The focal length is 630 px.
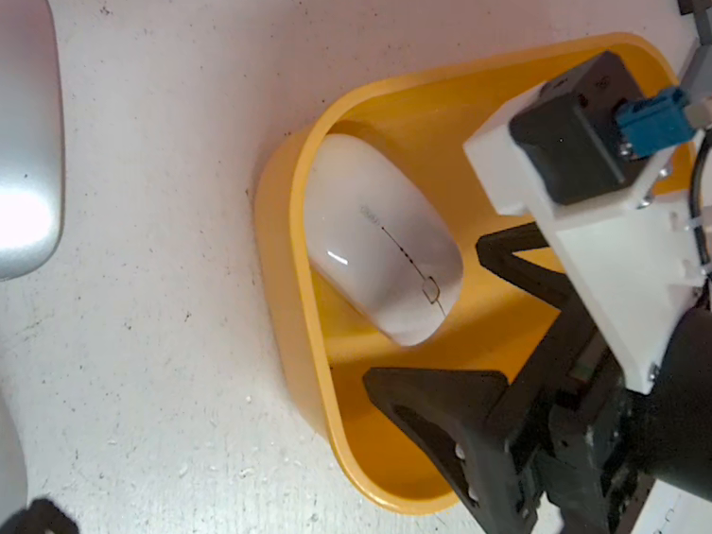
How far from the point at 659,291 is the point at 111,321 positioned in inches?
8.04

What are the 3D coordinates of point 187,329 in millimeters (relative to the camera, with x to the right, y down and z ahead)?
(-75, 24, 276)

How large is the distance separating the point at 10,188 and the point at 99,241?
0.147ft

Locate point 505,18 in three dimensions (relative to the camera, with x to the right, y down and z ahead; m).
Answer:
(0.085, -0.136, 0.362)

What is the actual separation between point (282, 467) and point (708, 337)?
18.3 centimetres

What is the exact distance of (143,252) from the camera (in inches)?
10.35

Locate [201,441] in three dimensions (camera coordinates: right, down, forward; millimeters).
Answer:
(-69, 70, 283)

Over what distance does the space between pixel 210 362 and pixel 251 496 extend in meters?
0.062

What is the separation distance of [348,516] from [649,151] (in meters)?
0.216

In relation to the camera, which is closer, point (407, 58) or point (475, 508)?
point (475, 508)

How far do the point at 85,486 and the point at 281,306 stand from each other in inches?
4.08

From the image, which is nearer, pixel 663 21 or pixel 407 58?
pixel 407 58

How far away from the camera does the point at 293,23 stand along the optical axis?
0.959 ft

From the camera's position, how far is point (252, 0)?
281 millimetres

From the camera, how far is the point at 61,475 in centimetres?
25.3

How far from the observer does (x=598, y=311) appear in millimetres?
218

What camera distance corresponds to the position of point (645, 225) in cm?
20.5

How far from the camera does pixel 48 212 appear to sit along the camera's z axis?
0.226 meters

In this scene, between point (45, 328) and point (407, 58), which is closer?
point (45, 328)

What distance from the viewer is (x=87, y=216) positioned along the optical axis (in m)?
0.250

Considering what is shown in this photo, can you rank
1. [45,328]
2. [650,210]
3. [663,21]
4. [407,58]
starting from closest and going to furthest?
[650,210], [45,328], [407,58], [663,21]

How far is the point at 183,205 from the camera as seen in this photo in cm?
27.1

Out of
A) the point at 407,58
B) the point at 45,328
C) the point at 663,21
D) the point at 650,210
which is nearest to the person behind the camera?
the point at 650,210
